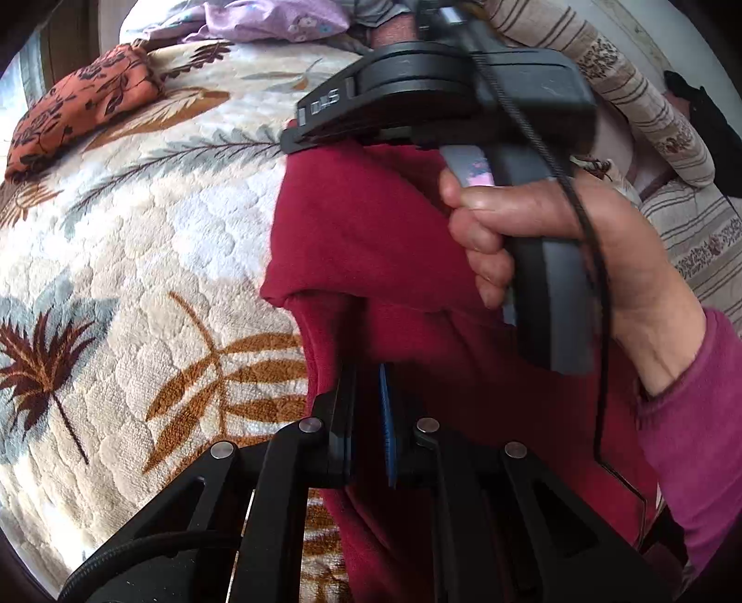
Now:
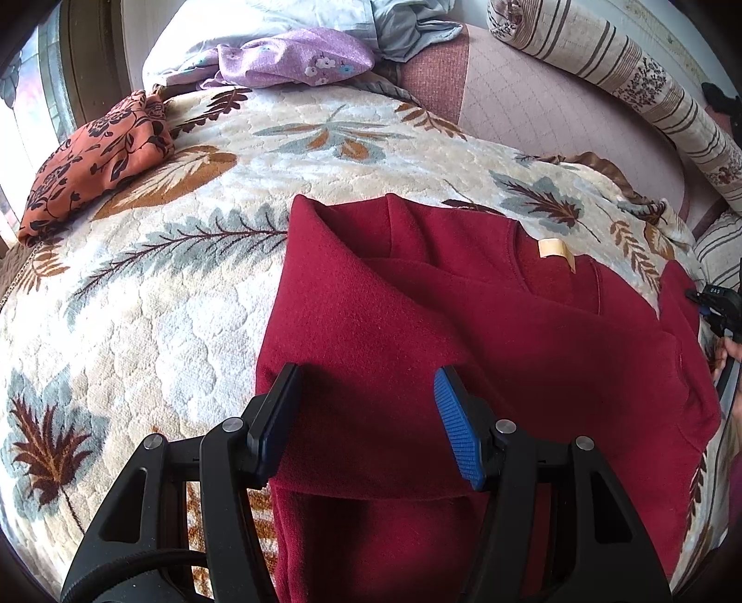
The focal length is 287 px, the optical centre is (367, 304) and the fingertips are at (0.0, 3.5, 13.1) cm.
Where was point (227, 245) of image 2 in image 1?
[233, 152]
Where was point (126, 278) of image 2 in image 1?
[133, 183]
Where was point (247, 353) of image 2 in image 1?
[262, 223]
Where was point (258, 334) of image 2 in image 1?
[270, 210]
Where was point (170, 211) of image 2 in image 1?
[170, 134]
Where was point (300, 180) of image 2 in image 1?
[291, 110]
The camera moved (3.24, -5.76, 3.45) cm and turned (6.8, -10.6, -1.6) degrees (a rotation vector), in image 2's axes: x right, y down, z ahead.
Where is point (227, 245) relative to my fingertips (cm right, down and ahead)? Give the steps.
In image 1: (233, 152)
Lens distortion: too large to triangulate
Depth ≈ 18.0 cm
Right of the camera ≈ -9.8 cm
Down from the camera ≈ -4.1 cm
Offset = (right, down, depth) - fingertips = (-9.8, -4.1, 18.0) - (0.0, 3.5, 13.1) = (-9.8, -7.6, 4.9) cm
Between the fingers? no
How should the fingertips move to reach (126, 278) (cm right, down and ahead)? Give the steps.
In image 1: (133, 183)
Lens distortion: large, but it has little effect on this depth
With the camera's turn undone = (133, 183) rotated by (-6.8, 10.6, 1.6) degrees = (220, 228)
Shift in x = 220 - 126 = 94 px
Pixels from centre = 220 - 367 = -147 px
Depth = (focal length * move right - pixels from centre * move ahead) / shift = (287 * 3.24 - (-147) * 3.45) / 94 = (929.88 - (-507.15)) / 94 = 1437.03 / 94 = 15.3 cm
Right of the camera ≈ -17.6 cm
Down from the camera ≈ -1.9 cm
Offset = (right, down, depth) - fingertips = (-17.6, -1.9, 15.3) - (0.0, 3.5, 13.1) = (-17.6, -5.4, 2.2) cm
Between the fingers? no
